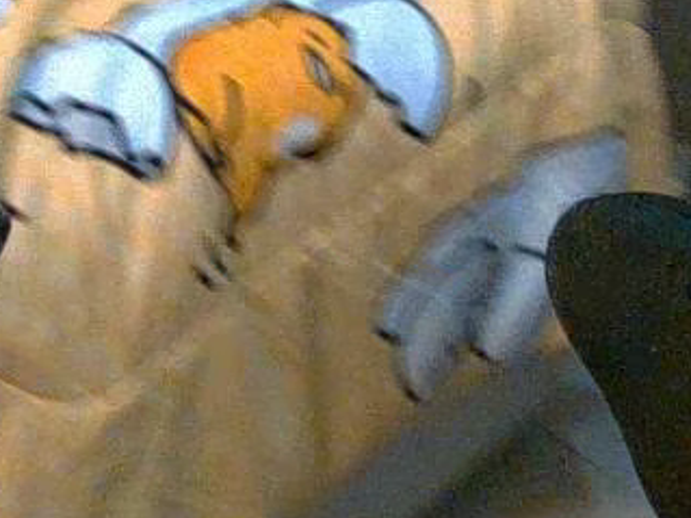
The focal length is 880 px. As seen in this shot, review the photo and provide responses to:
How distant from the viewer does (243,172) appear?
512mm

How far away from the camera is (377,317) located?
59.5 centimetres

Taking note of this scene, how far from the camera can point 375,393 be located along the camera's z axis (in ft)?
2.006

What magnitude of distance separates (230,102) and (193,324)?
133 mm

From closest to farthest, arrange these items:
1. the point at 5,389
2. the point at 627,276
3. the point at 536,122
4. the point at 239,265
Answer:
the point at 627,276 → the point at 5,389 → the point at 239,265 → the point at 536,122

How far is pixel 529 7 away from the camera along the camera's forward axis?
2.224ft

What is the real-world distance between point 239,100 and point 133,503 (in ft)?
0.771

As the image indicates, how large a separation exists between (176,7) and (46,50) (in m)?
0.098

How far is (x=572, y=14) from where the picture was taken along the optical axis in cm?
70.8

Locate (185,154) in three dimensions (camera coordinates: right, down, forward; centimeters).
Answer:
(-9.2, -5.9, 49.5)

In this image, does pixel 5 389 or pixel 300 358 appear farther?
pixel 300 358

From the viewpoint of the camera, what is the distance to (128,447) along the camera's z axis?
18.58 inches

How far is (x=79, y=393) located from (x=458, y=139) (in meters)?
0.299

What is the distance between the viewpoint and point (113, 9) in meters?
0.544

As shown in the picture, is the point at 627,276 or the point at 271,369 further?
the point at 271,369

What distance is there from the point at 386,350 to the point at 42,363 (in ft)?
0.814

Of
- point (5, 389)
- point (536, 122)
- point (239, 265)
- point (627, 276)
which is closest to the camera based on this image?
point (627, 276)

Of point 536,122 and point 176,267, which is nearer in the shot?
point 176,267

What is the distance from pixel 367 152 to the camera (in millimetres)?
556

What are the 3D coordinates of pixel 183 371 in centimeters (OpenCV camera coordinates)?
(-9.1, 6.2, 49.1)

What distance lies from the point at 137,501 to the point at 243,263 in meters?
0.142

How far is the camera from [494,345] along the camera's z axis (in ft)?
2.242

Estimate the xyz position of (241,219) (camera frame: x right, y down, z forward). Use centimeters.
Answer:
(-6.1, -2.2, 51.1)
